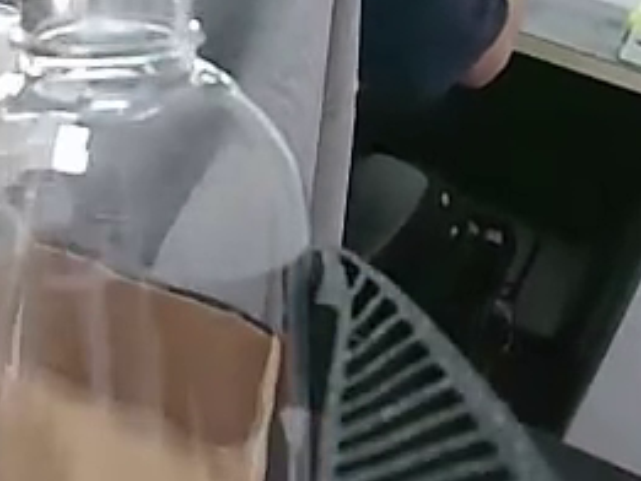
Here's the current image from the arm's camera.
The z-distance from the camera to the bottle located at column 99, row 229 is 11 cm.
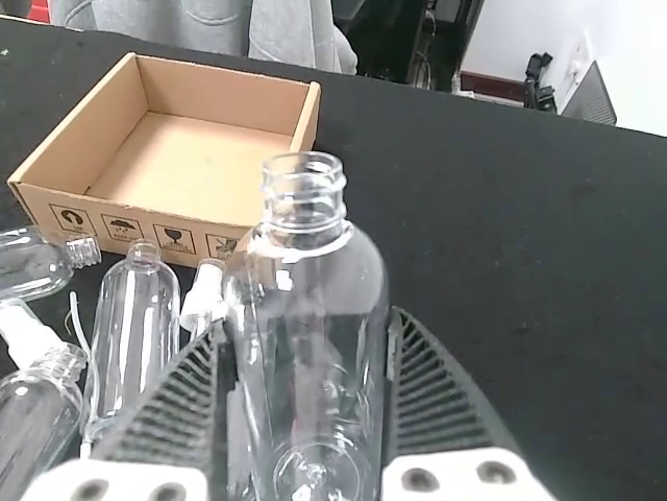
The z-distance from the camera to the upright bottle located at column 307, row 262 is 11 cm.
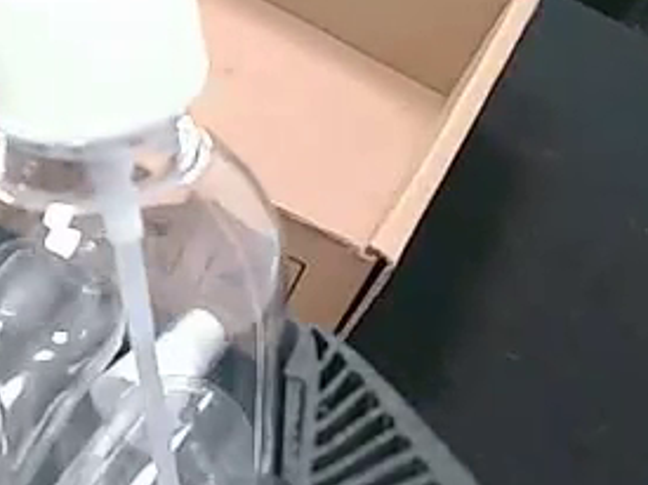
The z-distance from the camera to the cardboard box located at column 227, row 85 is 35 cm.
